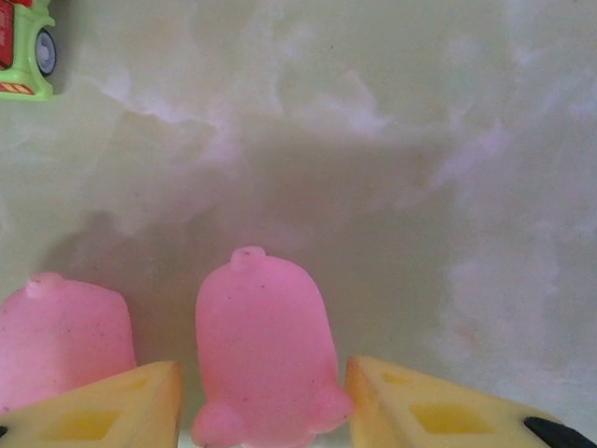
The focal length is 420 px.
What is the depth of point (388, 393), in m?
0.07
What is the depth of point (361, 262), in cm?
10.7
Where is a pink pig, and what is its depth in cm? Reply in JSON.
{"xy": [276, 395], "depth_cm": 8.4}
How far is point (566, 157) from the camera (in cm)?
10.5
